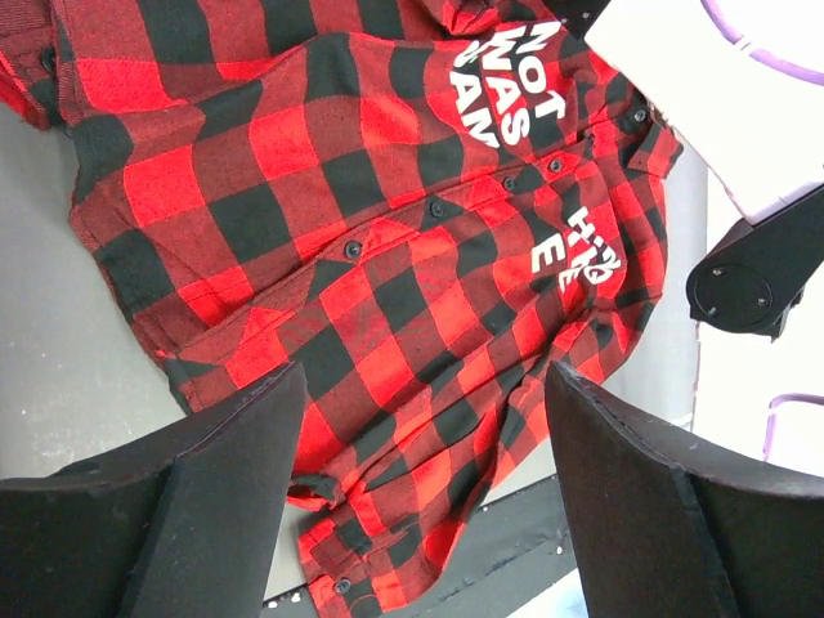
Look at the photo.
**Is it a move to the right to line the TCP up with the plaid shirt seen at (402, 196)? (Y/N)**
N

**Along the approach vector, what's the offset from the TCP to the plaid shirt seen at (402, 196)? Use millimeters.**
228

